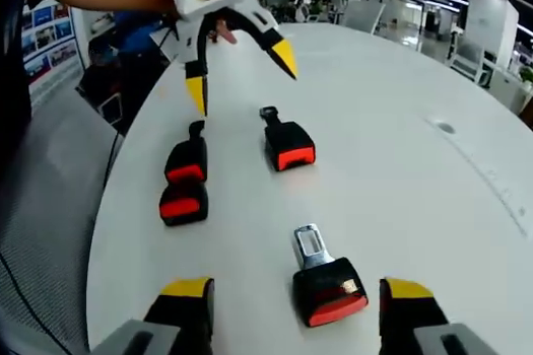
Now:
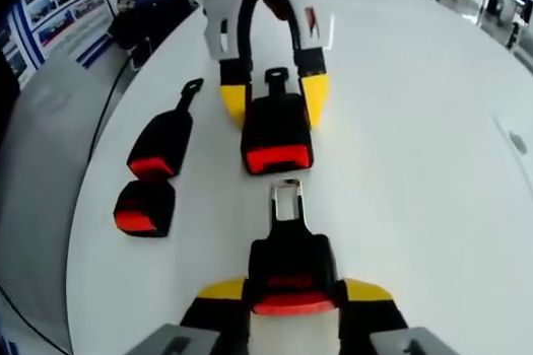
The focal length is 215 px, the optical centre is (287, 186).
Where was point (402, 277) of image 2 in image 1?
[376, 212]
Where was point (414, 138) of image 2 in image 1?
[363, 138]
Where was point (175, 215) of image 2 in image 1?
[210, 207]
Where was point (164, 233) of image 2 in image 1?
[205, 217]
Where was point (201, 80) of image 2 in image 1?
[203, 121]
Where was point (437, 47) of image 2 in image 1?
[375, 75]
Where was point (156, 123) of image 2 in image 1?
[181, 146]
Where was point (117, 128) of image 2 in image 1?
[130, 159]
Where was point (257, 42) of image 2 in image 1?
[238, 91]
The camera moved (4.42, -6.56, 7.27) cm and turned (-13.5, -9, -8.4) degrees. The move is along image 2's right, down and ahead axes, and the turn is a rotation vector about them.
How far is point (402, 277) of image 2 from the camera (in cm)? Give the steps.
Match in image 1: (376, 212)
Lens distortion: too large to triangulate
Estimated depth: about 12.0 cm
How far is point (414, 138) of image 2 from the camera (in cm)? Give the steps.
Match in image 1: (363, 138)
Lens distortion: too large to triangulate
Estimated depth: about 17.1 cm
